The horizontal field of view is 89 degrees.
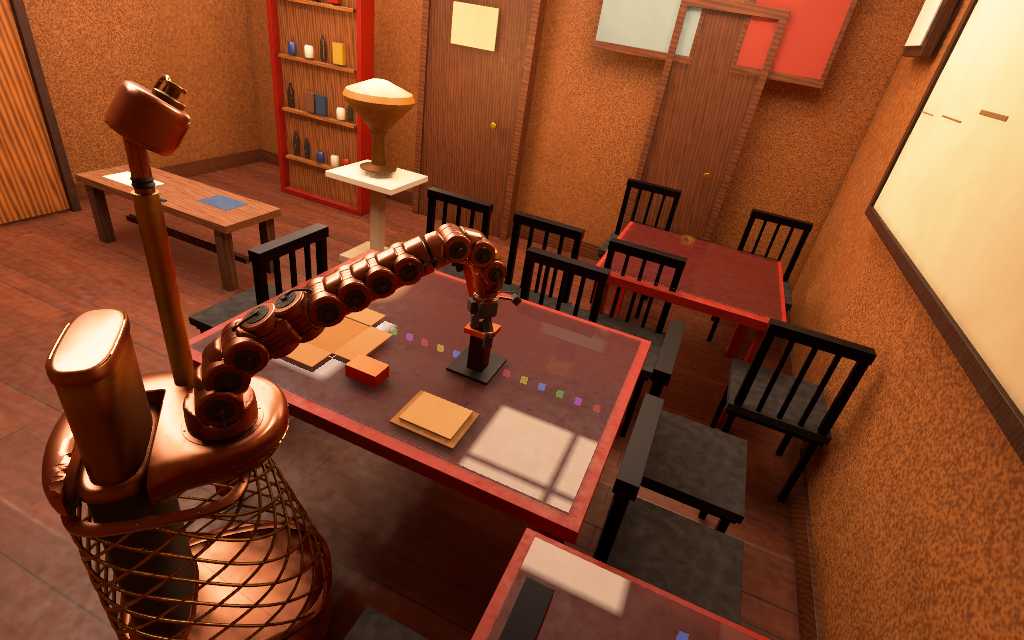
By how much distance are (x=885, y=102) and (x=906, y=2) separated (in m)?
0.588

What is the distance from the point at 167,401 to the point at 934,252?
246.1 centimetres

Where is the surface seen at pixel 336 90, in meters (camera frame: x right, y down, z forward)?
(-1.519, -1.986, 4.546)

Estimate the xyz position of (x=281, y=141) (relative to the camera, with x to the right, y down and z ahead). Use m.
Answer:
(-2.169, -1.679, 4.943)

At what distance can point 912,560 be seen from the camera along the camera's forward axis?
1478 millimetres

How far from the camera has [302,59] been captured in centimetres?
448.1

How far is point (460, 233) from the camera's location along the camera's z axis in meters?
1.282

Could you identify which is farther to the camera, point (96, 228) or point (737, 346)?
point (96, 228)

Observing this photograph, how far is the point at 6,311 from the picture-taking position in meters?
2.959

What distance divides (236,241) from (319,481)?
2630mm

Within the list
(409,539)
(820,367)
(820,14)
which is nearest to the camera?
(409,539)

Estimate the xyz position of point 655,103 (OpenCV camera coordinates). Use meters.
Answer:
(1.074, -1.621, 3.933)

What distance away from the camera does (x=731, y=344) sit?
3627mm

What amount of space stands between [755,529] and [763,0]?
10.737ft

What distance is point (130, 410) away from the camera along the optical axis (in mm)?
1146

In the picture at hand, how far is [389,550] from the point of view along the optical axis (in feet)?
6.673

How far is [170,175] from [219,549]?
313.7cm

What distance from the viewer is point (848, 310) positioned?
274.9 cm

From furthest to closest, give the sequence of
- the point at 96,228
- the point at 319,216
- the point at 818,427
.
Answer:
the point at 319,216
the point at 96,228
the point at 818,427

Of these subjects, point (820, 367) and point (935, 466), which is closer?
point (935, 466)

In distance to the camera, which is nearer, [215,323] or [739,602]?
[739,602]

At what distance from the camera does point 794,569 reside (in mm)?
2227

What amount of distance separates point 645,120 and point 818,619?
11.518ft
